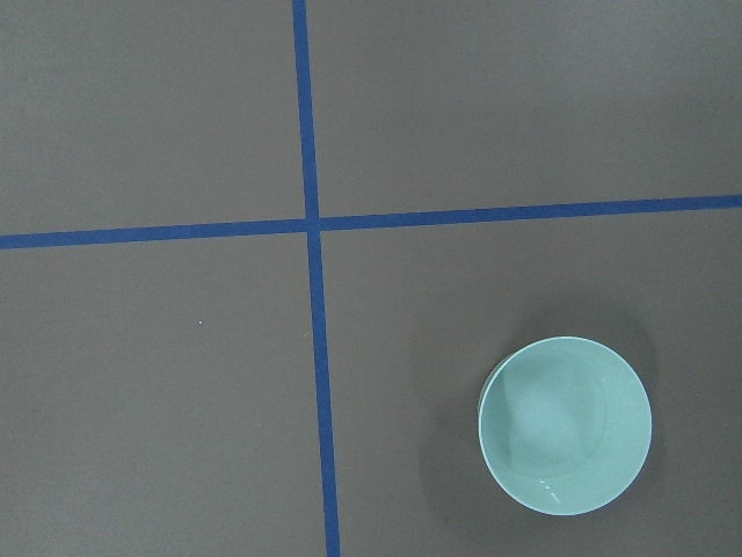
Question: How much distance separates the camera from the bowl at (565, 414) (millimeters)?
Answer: 407

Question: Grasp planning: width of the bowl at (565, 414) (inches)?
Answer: 4.7

